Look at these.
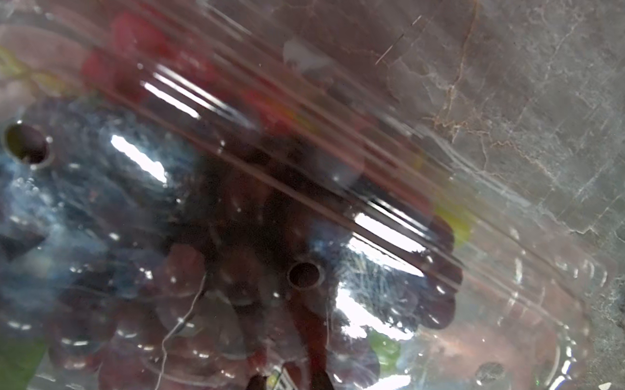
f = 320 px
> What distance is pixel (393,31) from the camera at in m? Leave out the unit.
0.144
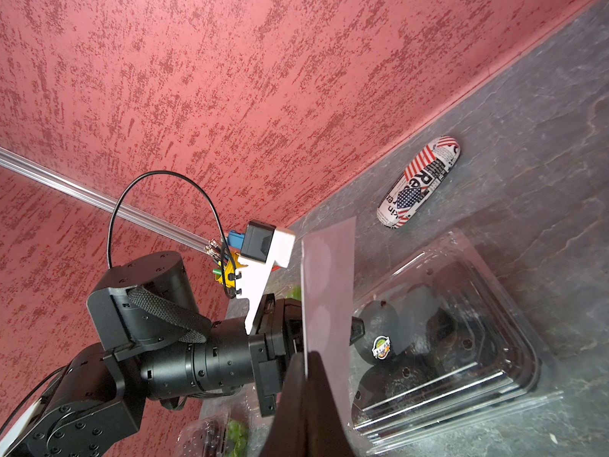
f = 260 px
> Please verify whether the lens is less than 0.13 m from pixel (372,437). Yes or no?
no
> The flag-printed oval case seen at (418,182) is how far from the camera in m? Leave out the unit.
0.400
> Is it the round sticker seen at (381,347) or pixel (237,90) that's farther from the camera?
pixel (237,90)
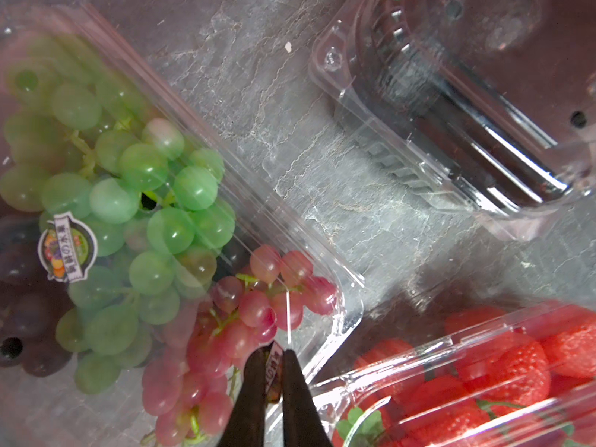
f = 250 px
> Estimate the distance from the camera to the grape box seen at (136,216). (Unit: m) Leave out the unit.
0.102
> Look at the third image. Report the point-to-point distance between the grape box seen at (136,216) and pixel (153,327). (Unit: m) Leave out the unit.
0.052
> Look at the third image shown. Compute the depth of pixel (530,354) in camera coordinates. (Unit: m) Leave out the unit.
0.142
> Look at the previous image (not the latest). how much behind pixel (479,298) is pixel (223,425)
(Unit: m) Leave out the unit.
0.283
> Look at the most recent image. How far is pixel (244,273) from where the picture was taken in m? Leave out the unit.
0.142
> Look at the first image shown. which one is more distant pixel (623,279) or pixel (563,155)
pixel (623,279)
